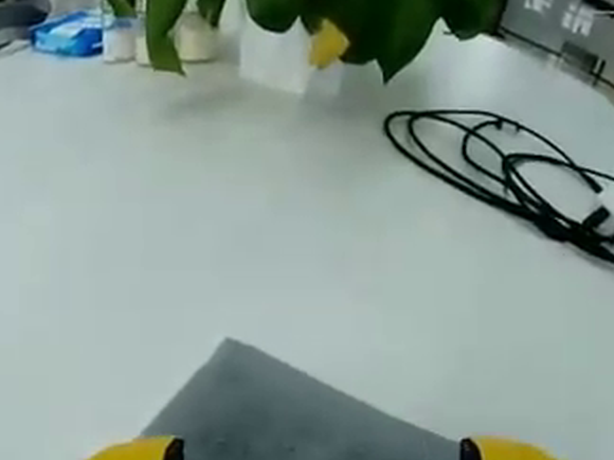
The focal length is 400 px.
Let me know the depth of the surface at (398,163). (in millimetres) around 322 millimetres
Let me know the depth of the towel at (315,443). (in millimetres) around 141 millimetres
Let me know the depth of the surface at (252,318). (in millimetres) around 185 millimetres
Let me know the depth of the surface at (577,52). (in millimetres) around 4595 millimetres
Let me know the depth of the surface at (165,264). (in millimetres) around 202 millimetres
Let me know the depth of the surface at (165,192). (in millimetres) around 248 millimetres
